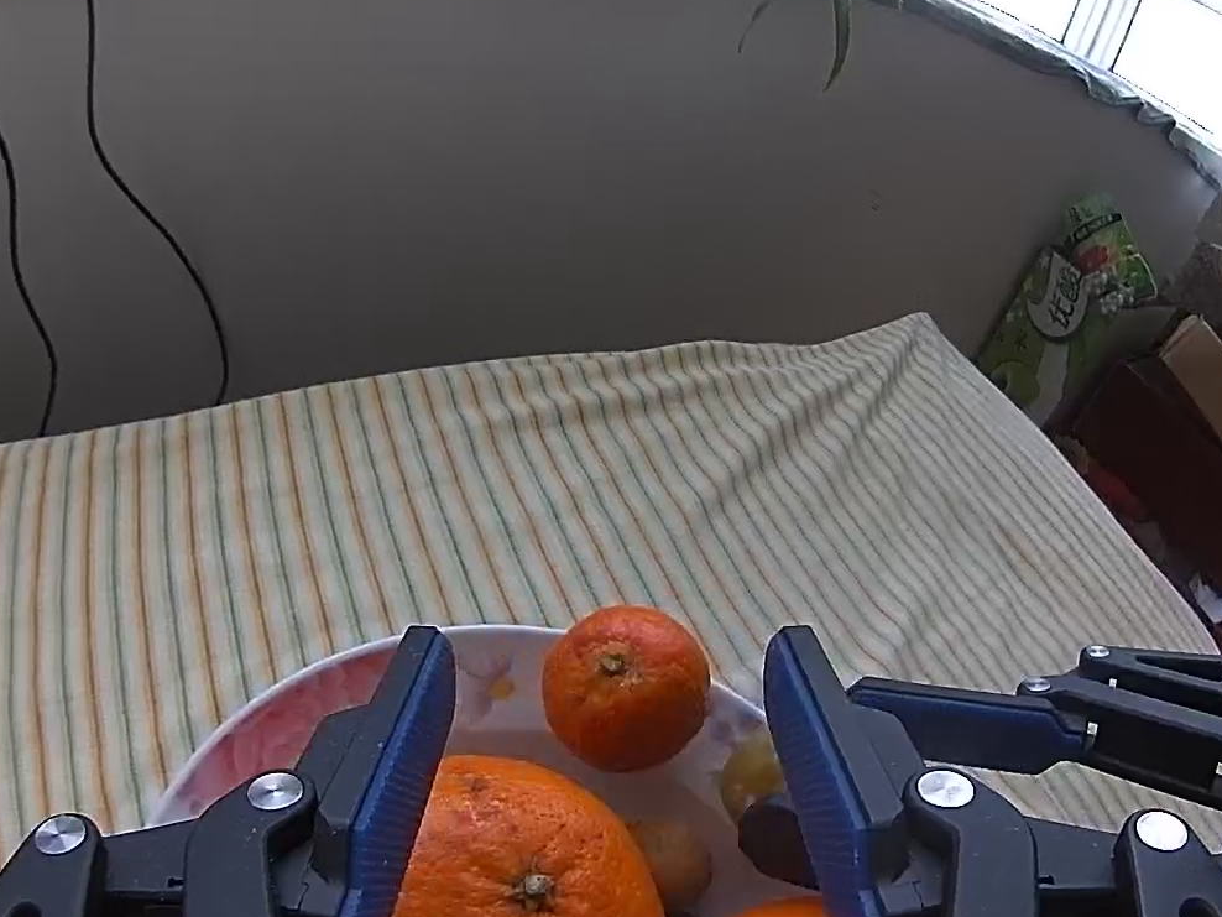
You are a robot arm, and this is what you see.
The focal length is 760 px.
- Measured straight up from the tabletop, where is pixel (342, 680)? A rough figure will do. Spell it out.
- three centimetres
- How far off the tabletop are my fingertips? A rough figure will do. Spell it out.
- nine centimetres
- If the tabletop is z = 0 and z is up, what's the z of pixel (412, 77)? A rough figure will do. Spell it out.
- seven centimetres
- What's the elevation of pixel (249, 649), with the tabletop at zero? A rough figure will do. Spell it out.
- zero centimetres
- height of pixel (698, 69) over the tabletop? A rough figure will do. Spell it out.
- nine centimetres
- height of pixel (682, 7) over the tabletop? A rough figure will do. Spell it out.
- twelve centimetres
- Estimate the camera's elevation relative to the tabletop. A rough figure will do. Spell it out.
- twenty centimetres
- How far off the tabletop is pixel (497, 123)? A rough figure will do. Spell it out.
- four centimetres
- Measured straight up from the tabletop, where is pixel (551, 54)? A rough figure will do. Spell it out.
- nine centimetres
